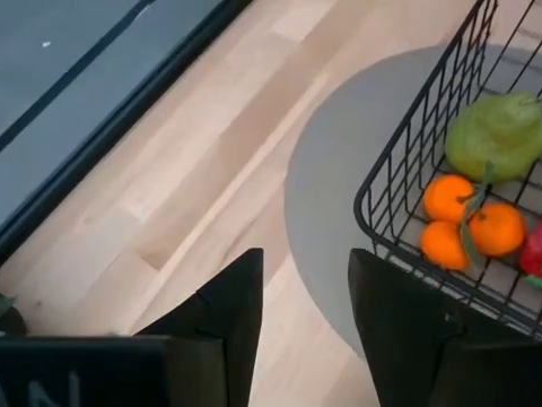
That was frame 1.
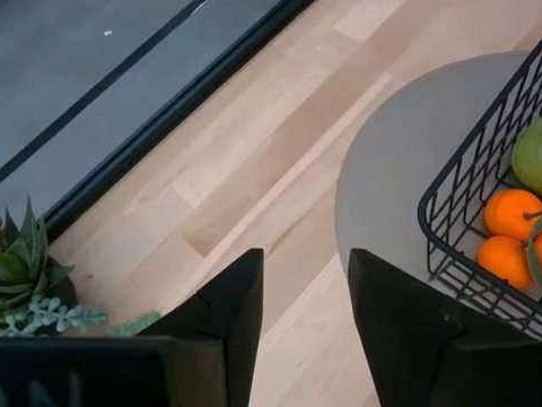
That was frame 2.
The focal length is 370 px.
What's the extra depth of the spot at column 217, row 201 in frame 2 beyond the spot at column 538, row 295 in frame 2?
~3.5 inches
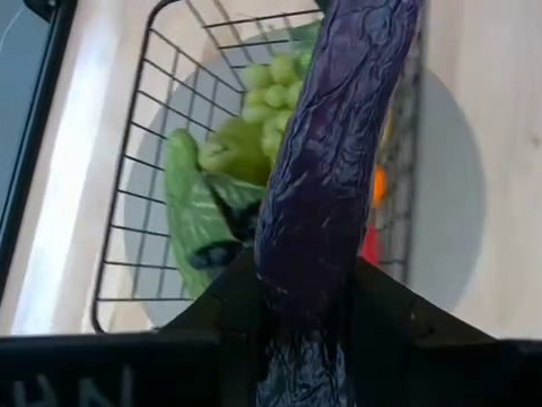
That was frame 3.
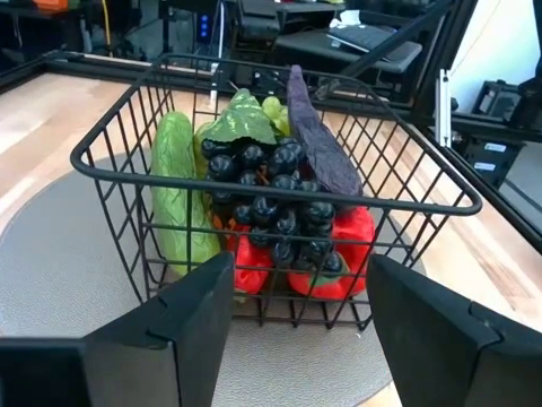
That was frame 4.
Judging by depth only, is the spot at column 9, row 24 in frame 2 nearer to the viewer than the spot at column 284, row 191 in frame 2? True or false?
false
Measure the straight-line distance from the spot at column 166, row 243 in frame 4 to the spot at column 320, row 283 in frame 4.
~4.5 inches
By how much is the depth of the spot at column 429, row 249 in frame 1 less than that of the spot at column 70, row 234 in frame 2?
3.7 inches
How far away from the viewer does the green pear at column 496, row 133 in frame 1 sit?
~11.5 inches
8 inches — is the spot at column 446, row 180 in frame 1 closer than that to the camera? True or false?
false
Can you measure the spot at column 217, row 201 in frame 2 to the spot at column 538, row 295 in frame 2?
~12.1 inches
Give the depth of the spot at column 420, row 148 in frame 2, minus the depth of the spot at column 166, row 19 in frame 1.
-58.9 inches
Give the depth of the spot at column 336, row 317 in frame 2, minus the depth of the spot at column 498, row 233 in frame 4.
-4.9 inches
